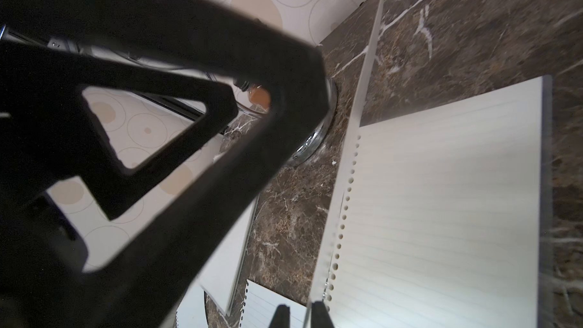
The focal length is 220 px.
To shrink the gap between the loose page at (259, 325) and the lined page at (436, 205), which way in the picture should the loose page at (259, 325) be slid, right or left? right
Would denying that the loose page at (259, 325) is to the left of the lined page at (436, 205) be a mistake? yes
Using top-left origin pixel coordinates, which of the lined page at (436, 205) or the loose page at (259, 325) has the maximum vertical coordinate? the loose page
